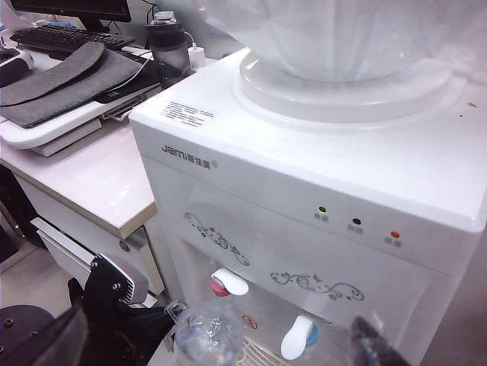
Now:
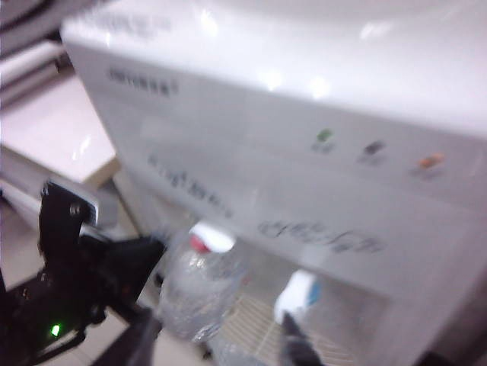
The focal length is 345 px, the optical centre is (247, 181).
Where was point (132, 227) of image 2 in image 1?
[156, 270]
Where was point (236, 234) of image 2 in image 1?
[251, 280]
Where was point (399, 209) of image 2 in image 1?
[379, 267]
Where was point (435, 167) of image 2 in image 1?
[402, 237]
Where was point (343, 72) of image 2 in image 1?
[338, 164]
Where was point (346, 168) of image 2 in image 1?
[340, 233]
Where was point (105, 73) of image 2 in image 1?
[161, 147]
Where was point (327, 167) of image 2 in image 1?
[326, 231]
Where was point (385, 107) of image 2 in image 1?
[365, 193]
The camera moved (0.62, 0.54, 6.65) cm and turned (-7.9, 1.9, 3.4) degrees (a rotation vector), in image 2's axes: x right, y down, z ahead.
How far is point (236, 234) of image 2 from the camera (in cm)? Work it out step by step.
Same point in image 1: (251, 280)
Lens distortion: small
Without the rotation = (251, 280) rotated by (7.9, -1.9, -3.4) degrees = (244, 230)
Disparity in x = 244 - 236 = 8 px, too small to triangulate
Estimated depth ≈ 28.8 cm
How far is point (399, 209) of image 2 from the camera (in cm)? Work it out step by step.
Same point in image 1: (379, 267)
Lens distortion: small
Without the rotation = (379, 267) rotated by (7.9, -1.9, -3.4) degrees = (367, 210)
Disparity in x = 367 - 399 = -32 px
Pixels from centre = 367 - 247 = 120 px
Depth = (focal length * move right - pixels from centre * move ahead) / disparity = (345 * 0.62 - 120 * 6.65) / (-32) = (213.9 - 798) / (-32) = -584.1 / (-32) = 18.3 cm
